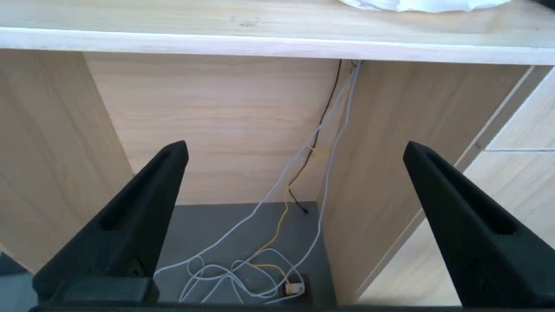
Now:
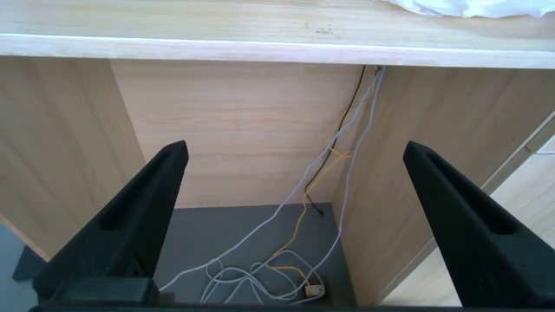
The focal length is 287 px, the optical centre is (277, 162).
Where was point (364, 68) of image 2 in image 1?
[340, 64]
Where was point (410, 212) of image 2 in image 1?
[381, 210]
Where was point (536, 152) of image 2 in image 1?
[485, 149]
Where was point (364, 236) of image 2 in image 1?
[343, 234]
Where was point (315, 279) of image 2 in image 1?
[295, 277]
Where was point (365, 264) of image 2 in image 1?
[344, 262]
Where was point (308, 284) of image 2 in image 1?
[288, 282]
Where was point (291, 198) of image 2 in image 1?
[272, 196]
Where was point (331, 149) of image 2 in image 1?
[311, 148]
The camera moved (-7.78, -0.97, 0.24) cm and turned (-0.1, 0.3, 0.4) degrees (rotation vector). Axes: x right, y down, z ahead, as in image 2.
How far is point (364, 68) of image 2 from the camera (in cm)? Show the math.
Same point in image 1: (340, 64)
Lens distortion: small
Without the rotation = (340, 64) rotated by (0.1, -0.3, -0.4) degrees = (338, 63)
Shift in x = 338 - 364 = -26 px
Pixels from centre = 338 - 277 = 61 px
Depth = (focal length * move right - pixels from centre * move ahead) / shift = (287 * (-7.78) - 61 * 0.24) / (-26) = (-2232.86 - 14.64) / (-26) = -2247.5 / (-26) = 86.4 cm
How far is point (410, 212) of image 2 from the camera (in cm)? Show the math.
Same point in image 1: (381, 210)
Lens distortion: small
Without the rotation = (381, 210) rotated by (0.1, -0.3, -0.4) degrees = (380, 209)
Shift in x = 380 - 410 = -30 px
Pixels from centre = 380 - 277 = 103 px
Depth = (focal length * move right - pixels from centre * move ahead) / shift = (287 * (-7.78) - 103 * 0.24) / (-30) = (-2232.86 - 24.72) / (-30) = -2257.58 / (-30) = 75.3 cm
